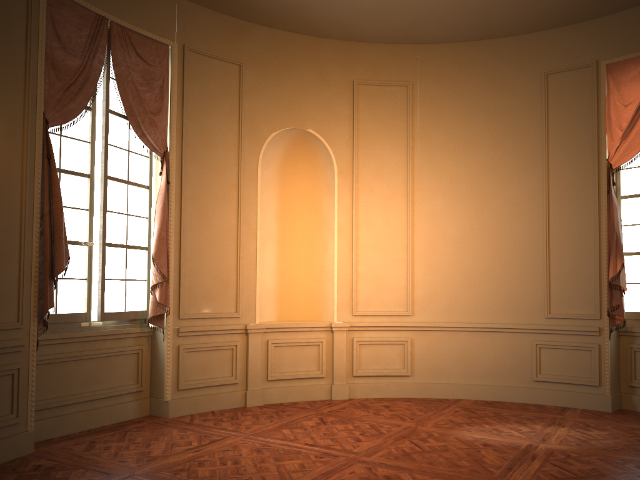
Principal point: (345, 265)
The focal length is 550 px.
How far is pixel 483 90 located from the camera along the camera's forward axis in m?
6.59

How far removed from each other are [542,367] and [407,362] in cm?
152

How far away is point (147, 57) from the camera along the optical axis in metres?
5.39

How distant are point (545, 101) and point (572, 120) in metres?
0.38

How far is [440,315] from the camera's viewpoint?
6.58 metres

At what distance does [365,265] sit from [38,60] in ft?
12.6

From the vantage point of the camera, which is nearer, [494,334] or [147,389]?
[147,389]

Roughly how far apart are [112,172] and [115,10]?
148 cm

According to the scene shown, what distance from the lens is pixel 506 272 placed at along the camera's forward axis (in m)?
6.43

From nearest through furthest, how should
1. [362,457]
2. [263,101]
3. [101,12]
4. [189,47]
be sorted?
[362,457] → [101,12] → [189,47] → [263,101]

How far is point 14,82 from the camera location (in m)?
4.18

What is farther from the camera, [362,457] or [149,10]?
[149,10]

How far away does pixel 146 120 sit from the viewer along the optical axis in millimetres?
5365

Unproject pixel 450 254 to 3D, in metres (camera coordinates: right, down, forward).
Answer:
(1.25, -0.13, 6.59)

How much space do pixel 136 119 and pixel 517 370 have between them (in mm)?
4847

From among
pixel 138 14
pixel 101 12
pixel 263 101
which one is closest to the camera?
pixel 101 12

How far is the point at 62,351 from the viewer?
15.8 feet

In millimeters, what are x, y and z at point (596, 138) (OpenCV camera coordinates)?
(2719, -1378, 6005)

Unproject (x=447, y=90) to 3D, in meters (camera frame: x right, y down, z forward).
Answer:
(1.23, -2.11, 6.68)

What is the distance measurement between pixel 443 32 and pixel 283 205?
9.05 feet

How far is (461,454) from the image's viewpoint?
4317mm

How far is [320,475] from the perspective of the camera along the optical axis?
12.5 ft
